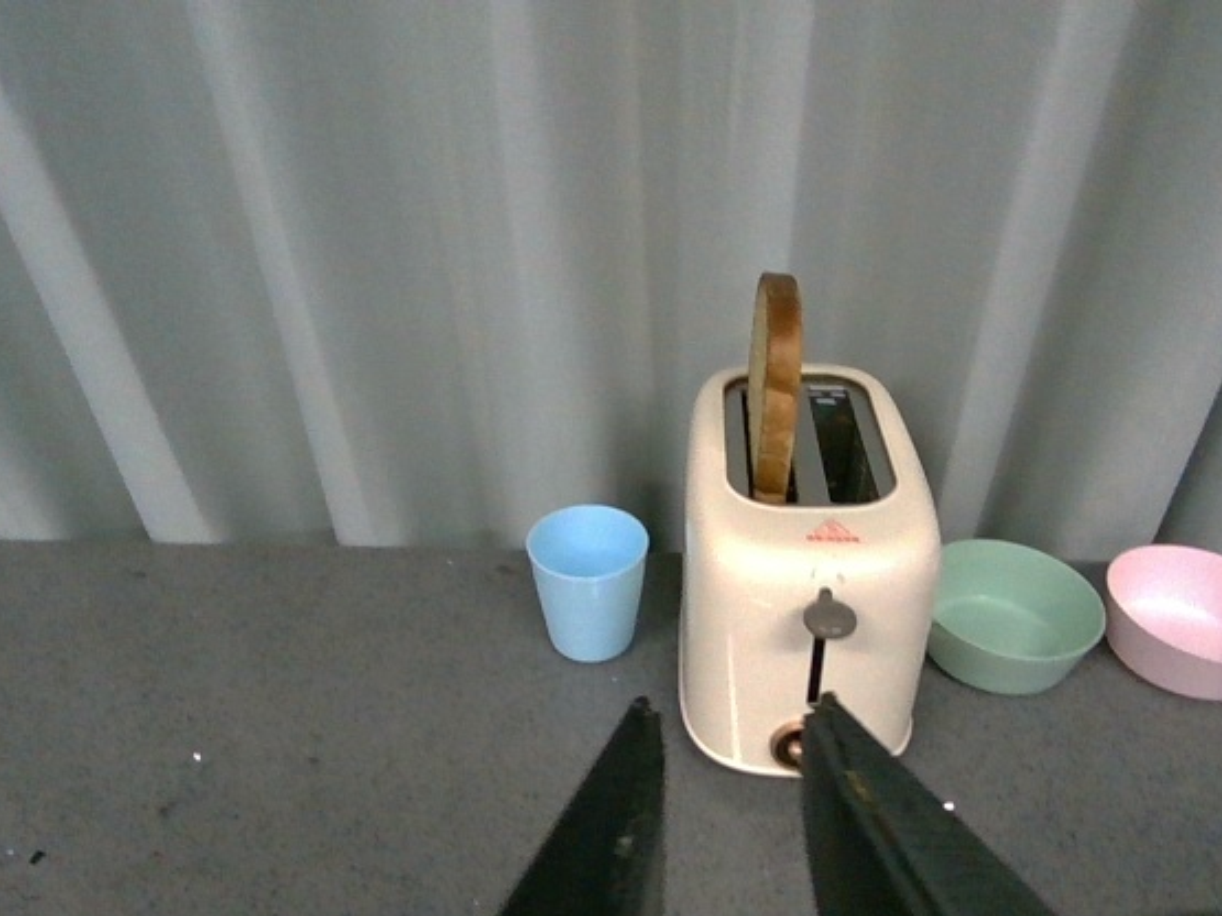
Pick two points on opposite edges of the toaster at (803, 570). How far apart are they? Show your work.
Physical size ≈ 12.6 cm
Opposite edges: (684, 565), (937, 576)
Size in the image = sqrt((937 - 684)^2 + (576 - 565)^2) = 253 px
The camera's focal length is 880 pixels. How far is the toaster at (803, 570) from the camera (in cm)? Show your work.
Depth = focal length * physical size / size in the image = 880 * 12.6 / 253 = 43.8 cm
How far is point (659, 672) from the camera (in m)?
0.586
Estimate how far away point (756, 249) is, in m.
0.553
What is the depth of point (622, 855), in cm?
7.2
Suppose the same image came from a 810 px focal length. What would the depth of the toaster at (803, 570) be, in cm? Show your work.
Depth = focal length * physical size / size in the image = 810 * 12.6 / 253 = 40.3 cm
